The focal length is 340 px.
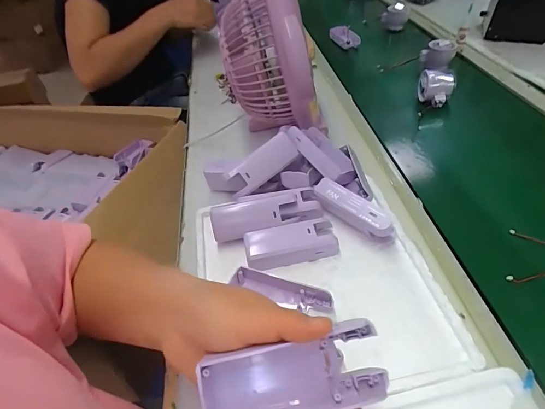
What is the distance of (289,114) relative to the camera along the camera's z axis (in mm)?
527

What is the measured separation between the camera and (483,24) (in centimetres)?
86.1

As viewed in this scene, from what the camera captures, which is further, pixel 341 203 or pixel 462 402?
pixel 341 203

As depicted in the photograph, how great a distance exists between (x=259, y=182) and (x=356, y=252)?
154 mm

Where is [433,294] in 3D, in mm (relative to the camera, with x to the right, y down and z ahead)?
(168, 94, 354)

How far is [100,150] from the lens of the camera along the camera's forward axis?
853 millimetres

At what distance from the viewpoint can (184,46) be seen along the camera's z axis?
1.01m

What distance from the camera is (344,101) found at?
0.69 meters

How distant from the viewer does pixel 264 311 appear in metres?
0.21

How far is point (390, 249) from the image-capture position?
1.333 feet

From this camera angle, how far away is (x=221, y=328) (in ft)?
0.68

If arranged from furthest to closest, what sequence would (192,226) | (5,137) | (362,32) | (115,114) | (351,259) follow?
(362,32) > (5,137) > (115,114) > (192,226) > (351,259)

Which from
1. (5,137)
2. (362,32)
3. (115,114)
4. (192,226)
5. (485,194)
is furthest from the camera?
(485,194)

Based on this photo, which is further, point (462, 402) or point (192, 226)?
point (192, 226)

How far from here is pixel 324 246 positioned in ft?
1.29

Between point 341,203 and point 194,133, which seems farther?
point 194,133

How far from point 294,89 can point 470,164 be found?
0.90 metres

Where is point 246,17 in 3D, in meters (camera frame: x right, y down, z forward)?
(-0.034, -0.248, 0.451)

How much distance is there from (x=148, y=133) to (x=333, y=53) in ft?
2.17

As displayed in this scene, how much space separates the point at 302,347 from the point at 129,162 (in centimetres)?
67.1

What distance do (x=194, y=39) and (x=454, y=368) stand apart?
98.6 cm

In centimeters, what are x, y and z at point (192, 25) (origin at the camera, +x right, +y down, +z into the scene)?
(-19.3, -43.0, 81.9)

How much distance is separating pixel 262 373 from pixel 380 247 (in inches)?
9.63
